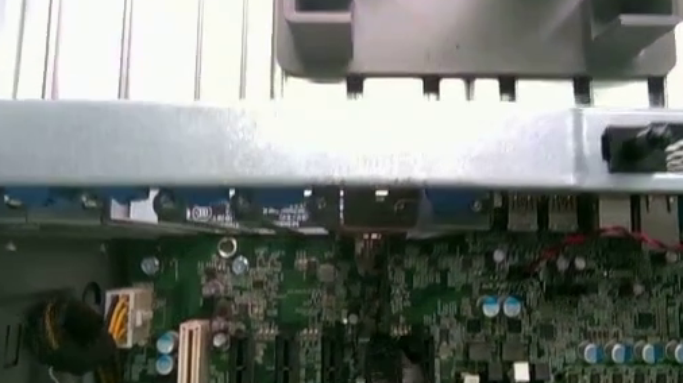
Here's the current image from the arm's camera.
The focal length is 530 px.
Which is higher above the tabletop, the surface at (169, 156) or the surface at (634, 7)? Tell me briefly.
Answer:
The surface at (169, 156) is higher.
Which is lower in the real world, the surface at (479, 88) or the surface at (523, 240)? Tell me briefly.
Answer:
The surface at (479, 88) is lower.
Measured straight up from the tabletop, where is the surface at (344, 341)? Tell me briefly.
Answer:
It's 2.0 centimeters up.
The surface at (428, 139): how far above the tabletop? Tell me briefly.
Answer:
Its height is 17.2 centimeters.
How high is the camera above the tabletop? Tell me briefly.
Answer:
It's 27.0 centimeters up.
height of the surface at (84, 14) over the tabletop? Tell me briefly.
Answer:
It's 0.0 centimeters up.
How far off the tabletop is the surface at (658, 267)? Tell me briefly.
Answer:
It's 2.0 centimeters up.
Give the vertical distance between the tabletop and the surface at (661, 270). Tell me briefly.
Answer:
Its height is 2.0 centimeters.
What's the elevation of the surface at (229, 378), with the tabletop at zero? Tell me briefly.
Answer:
Its height is 2.0 centimeters.
